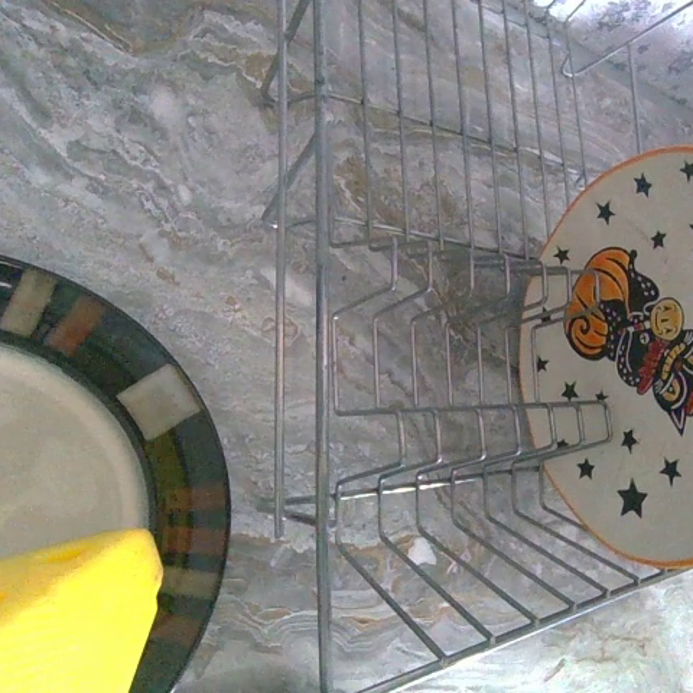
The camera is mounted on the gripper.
**Operator question: is the star plate near column 682, row 354 to the gripper's left in this view? (yes/no)**
no

**gripper pushed 8 cm where it points... still short of the star plate near column 682, row 354? (yes/no)**
yes

